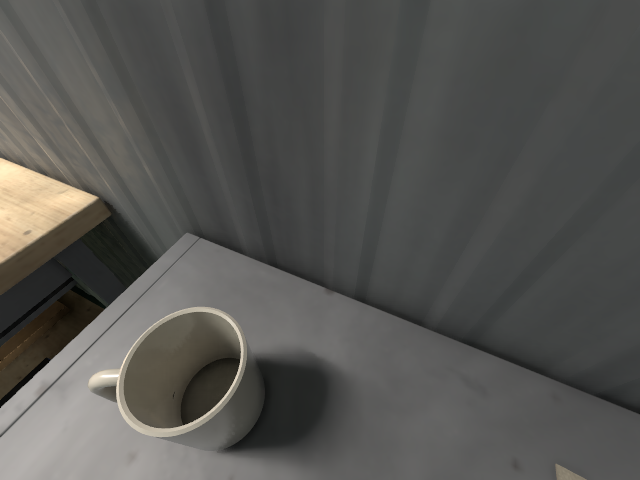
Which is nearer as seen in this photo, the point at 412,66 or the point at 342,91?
the point at 412,66

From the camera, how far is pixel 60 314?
101.2 cm

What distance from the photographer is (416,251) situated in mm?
236

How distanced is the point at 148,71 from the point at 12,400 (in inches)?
12.29

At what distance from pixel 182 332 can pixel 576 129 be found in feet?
0.890

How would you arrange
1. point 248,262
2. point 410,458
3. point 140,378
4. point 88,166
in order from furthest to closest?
point 88,166, point 248,262, point 410,458, point 140,378

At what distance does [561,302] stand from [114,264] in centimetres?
87.3

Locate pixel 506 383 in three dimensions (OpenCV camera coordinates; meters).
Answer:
(0.171, 0.132, 0.263)

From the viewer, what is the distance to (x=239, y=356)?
0.874 feet

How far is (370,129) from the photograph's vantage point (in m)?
0.177

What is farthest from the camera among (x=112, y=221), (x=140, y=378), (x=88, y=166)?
(x=112, y=221)

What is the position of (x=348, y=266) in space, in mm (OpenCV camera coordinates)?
(28, 26, 287)

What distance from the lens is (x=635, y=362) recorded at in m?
0.212

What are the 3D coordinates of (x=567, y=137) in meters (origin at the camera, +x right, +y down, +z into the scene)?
(0.118, -0.049, 0.137)

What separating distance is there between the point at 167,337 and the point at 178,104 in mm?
187

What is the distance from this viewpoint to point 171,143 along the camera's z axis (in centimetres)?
27.9

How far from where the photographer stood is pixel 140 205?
1.350ft

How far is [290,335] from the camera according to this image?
0.967 feet

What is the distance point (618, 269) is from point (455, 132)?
13.1 cm

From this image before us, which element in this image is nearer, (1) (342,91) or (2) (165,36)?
(1) (342,91)

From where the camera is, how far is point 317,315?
30.9cm

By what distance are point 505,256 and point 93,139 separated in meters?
0.438

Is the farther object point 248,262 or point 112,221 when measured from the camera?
point 112,221
